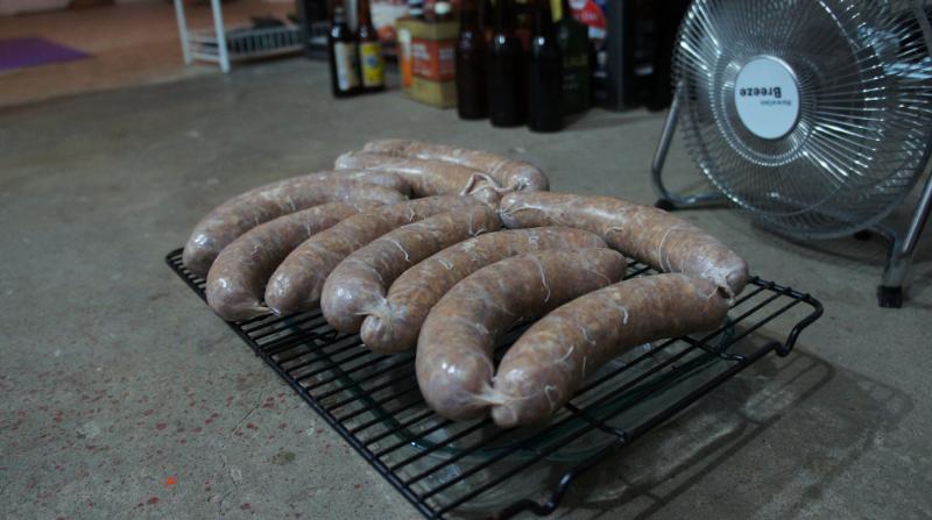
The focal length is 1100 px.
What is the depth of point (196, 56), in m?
2.617
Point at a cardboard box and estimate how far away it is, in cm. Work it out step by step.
Location: (429, 61)
Opposite edges: (421, 20), (437, 106)
Span in pixels = √((437 − 421)² + (106 − 20)²) = 87 px
True span ≈ 15.7 cm
Distance from the camera = focal length × true span ÷ span in pixels = 1100 × 15.7 ÷ 87 = 198.5 cm
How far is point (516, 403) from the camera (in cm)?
83.5
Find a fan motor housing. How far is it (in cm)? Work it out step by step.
Location: (768, 97)
Opposite edges: (761, 56), (774, 139)
Span in pixels = √((774 − 761)² + (139 − 56)²) = 84 px
True span ≈ 9.1 cm
Distance from the camera = focal length × true span ÷ span in pixels = 1100 × 9.1 ÷ 84 = 119.2 cm
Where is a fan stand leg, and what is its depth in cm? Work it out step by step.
Location: (658, 165)
Opposite edges: (673, 95), (682, 207)
Span in pixels = √((682 − 673)² + (207 − 95)²) = 112 px
True span ≈ 14.2 cm
Distance from the camera = focal length × true span ÷ span in pixels = 1100 × 14.2 ÷ 112 = 139.5 cm
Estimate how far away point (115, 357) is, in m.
1.124
